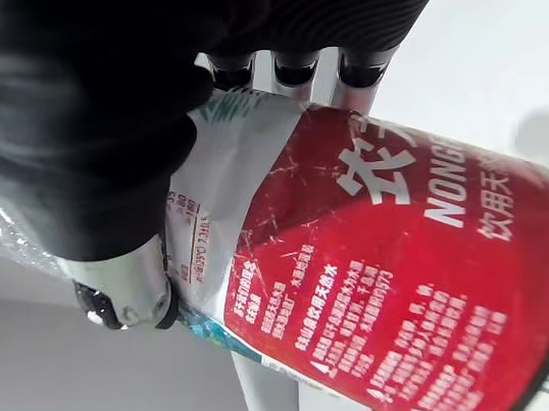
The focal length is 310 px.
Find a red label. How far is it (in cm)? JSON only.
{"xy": [402, 266], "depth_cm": 6.7}
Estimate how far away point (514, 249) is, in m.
0.060
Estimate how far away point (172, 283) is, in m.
0.081
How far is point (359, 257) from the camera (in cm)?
6.9
